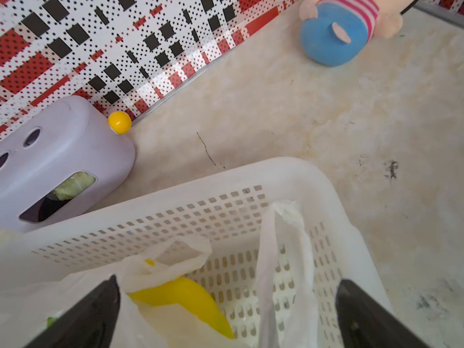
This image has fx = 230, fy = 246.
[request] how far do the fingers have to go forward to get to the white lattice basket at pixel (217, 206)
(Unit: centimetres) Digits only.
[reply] 10.9
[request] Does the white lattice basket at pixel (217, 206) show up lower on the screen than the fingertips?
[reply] no
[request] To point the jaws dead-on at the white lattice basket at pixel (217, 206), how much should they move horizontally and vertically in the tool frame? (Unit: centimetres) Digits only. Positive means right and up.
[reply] -0.6, -3.9
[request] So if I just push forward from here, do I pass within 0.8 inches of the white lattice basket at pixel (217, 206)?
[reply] no
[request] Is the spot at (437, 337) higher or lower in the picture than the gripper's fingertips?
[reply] lower
